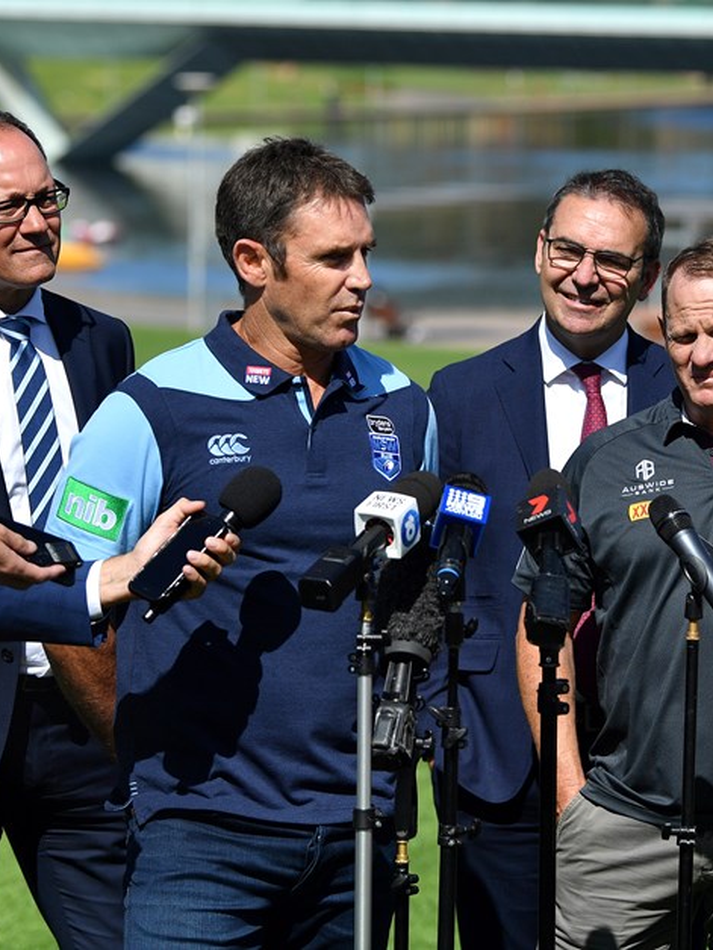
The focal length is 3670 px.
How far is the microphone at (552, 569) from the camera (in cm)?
777.3
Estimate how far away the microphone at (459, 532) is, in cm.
757.8
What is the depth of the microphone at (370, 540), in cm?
716.4
